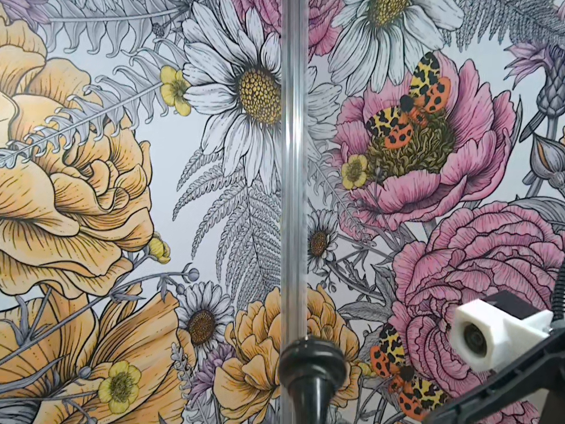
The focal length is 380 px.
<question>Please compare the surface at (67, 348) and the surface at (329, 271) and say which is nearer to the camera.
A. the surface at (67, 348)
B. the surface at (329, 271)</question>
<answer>A. the surface at (67, 348)</answer>
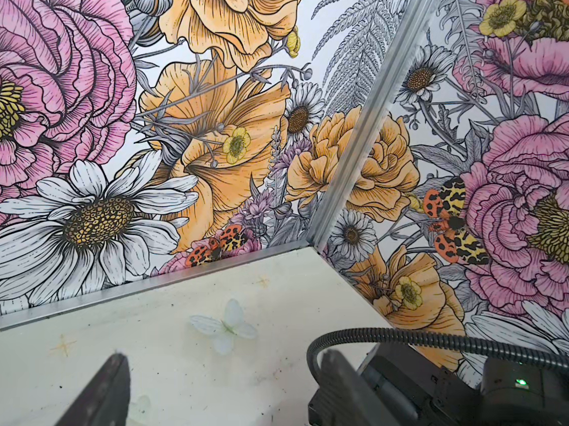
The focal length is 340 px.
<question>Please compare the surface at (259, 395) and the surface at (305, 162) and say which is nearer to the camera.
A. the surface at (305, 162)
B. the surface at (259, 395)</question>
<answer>B. the surface at (259, 395)</answer>
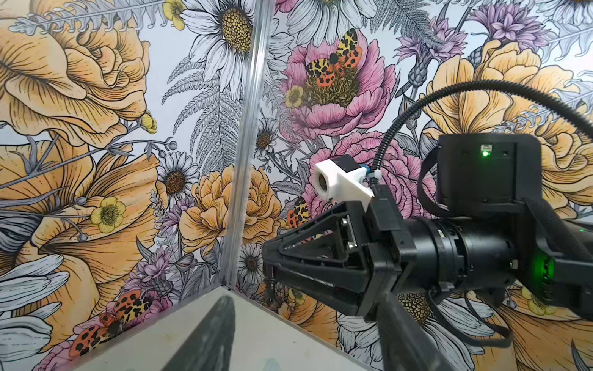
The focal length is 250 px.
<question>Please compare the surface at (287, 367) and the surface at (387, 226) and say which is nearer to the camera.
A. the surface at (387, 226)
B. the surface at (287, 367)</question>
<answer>A. the surface at (387, 226)</answer>
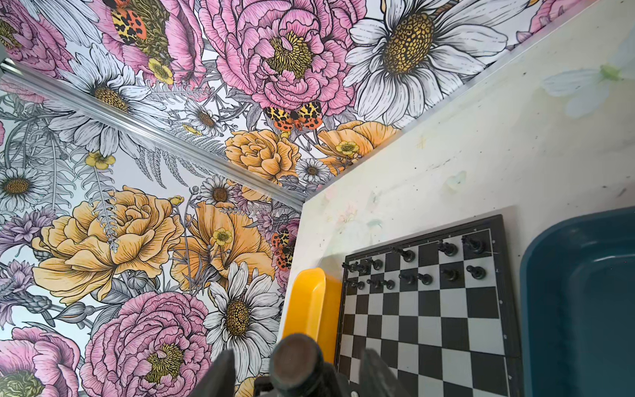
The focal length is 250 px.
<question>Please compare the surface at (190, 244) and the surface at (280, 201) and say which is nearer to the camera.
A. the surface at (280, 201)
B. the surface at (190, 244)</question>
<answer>B. the surface at (190, 244)</answer>
